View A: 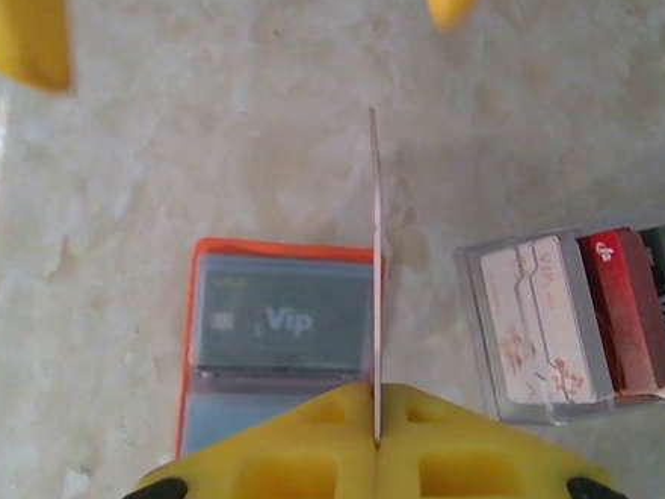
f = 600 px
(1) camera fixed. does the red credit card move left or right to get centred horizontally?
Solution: Left
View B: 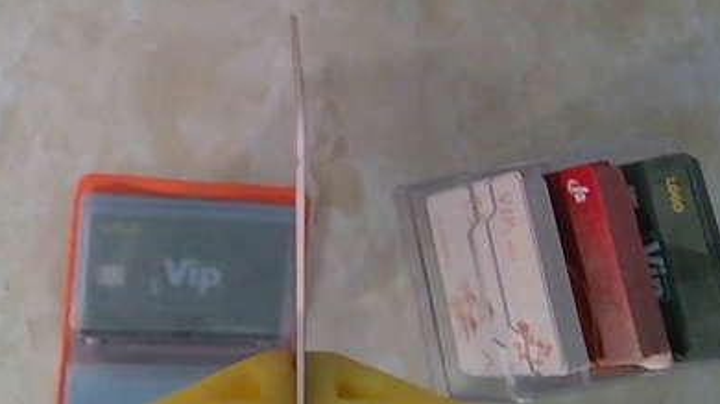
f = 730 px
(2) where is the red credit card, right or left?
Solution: Right
